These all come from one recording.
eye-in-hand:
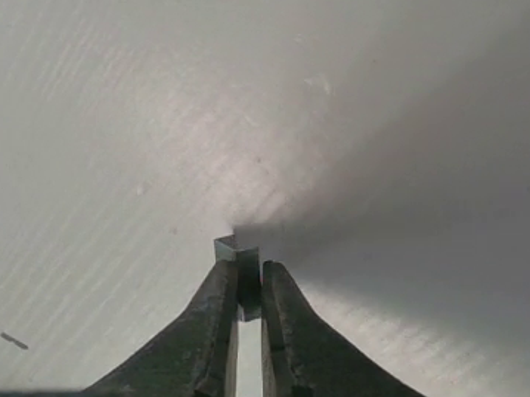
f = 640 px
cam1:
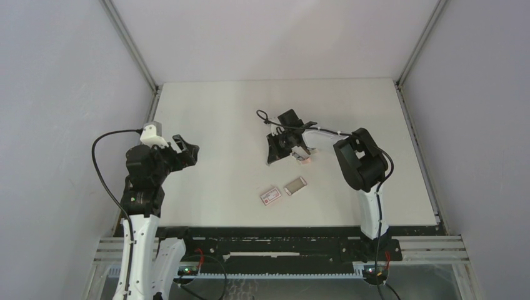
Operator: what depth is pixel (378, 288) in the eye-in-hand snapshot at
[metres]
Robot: The distance between the lens and pixel (378, 288) in the eye-in-hand snapshot is 0.14m.
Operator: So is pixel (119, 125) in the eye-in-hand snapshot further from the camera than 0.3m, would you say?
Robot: No.
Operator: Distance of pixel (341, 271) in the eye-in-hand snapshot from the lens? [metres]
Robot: From the lens, pixel (341, 271) in the eye-in-hand snapshot is about 0.15m away.
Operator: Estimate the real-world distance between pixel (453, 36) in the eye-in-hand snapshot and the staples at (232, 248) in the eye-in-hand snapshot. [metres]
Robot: Taking depth into account, pixel (453, 36) in the eye-in-hand snapshot and the staples at (232, 248) in the eye-in-hand snapshot are 0.07m apart.
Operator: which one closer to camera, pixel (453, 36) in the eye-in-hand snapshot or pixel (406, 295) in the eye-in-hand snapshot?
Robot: In the depth comparison of pixel (453, 36) in the eye-in-hand snapshot and pixel (406, 295) in the eye-in-hand snapshot, the closer one is pixel (453, 36) in the eye-in-hand snapshot.
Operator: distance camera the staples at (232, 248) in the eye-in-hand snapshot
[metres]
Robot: The distance between the lens and the staples at (232, 248) in the eye-in-hand snapshot is 0.16m.
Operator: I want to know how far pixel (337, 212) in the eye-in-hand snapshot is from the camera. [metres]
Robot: From the lens, pixel (337, 212) in the eye-in-hand snapshot is about 0.14m away.
